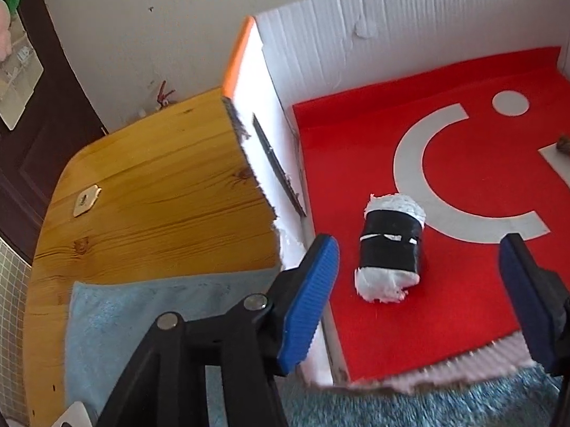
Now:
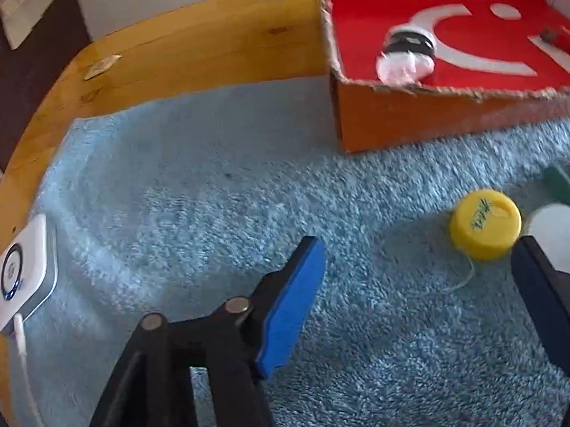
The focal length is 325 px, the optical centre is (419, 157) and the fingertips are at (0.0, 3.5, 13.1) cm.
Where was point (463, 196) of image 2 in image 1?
out of view
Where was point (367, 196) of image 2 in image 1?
out of view
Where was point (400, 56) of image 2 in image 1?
[378, 275]
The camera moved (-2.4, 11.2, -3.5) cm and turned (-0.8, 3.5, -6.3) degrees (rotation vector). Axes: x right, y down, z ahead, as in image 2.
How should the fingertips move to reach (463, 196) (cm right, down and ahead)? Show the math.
Match in image 1: out of view, so can't triangulate
Estimated depth ≈ 14.0 cm
Right of the camera = (x − centre x) × depth / focal length = (463 − 419) × 14.0 / 325 = 1.9 cm
Down from the camera = (y − centre y) × depth / focal length = (196 − 157) × 14.0 / 325 = 1.7 cm
Offset = (right, down, depth) − fingertips = (1.9, 1.7, 14.0) − (0.0, 3.5, 13.1) = (1.9, -1.8, 0.9) cm
Between the fingers? maybe
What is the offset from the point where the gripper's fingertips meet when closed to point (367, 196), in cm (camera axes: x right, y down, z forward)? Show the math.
Match in image 1: out of view, so can't triangulate
Estimated depth ≈ 14.9 cm
Right of the camera = (x − centre x) × depth / focal length = (367 − 419) × 14.9 / 325 = -2.4 cm
Down from the camera = (y − centre y) × depth / focal length = (196 − 157) × 14.9 / 325 = 1.8 cm
Offset = (right, down, depth) − fingertips = (-2.4, 1.8, 14.9) − (0.0, 3.5, 13.1) = (-2.4, -1.7, 1.8) cm
Between the fingers? no
